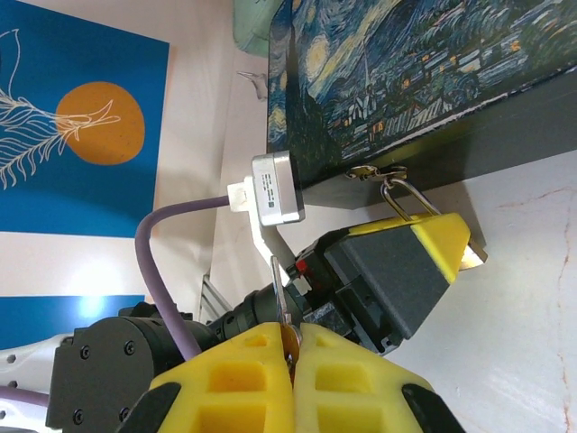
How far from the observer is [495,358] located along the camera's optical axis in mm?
200

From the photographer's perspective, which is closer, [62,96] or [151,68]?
[62,96]

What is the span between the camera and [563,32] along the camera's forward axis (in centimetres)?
10.4

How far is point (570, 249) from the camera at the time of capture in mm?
171

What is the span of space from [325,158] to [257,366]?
16.8 cm

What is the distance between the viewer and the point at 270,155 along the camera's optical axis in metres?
0.206

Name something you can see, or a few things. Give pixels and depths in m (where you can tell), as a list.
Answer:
- shackle [406,199]
- tiny key [288,328]: 0.087 m

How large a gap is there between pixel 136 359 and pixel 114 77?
70.0cm

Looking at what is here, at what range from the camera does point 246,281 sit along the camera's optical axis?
1.876 ft

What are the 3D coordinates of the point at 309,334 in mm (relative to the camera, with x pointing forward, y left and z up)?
(85, -6, -29)

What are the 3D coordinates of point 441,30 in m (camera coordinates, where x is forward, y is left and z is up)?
(0.146, -0.065, 0.077)

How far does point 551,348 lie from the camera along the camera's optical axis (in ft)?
0.575

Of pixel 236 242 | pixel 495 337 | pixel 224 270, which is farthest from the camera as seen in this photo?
pixel 224 270

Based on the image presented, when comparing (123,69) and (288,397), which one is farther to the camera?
(123,69)

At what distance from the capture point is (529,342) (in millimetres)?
184

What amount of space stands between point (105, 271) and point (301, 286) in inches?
26.31

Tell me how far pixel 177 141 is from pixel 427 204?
2.167 feet

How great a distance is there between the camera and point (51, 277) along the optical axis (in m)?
0.686
